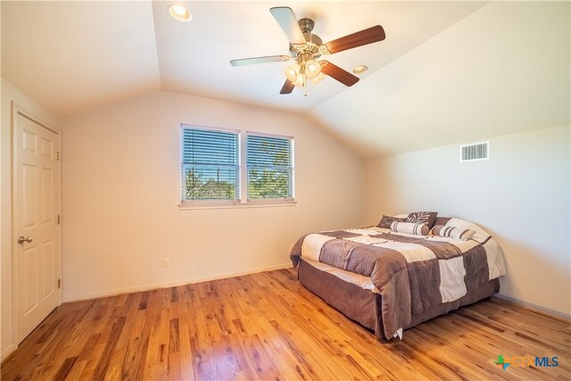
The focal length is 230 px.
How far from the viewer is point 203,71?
2.73 meters

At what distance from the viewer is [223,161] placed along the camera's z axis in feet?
11.9

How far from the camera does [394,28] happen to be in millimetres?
2004

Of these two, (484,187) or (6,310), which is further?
(484,187)

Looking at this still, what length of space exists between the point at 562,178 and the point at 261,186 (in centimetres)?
365

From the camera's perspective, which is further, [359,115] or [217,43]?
[359,115]

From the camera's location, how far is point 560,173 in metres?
2.38

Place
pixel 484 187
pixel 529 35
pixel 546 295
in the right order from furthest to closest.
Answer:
pixel 484 187, pixel 546 295, pixel 529 35

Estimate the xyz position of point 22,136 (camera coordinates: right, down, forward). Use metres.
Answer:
(-2.43, -0.49, 2.10)

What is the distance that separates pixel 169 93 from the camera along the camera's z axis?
3.28 meters

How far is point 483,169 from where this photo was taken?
3.01 meters

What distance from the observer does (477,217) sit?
10.0 feet

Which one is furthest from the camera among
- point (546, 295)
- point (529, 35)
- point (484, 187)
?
point (484, 187)

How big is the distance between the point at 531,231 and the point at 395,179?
1.92 metres

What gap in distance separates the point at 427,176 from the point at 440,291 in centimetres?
208

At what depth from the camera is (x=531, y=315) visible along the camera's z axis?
2416 millimetres

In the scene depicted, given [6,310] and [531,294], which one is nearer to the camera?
[6,310]

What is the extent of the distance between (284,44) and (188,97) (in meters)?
1.85

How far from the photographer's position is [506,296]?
9.10ft

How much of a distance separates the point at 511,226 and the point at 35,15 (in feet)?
15.7

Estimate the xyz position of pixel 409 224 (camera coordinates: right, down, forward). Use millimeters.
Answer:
(1790, 491, 3297)

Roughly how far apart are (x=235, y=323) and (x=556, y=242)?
347 centimetres

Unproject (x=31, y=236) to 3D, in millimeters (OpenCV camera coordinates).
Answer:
(-2444, 447, 2191)
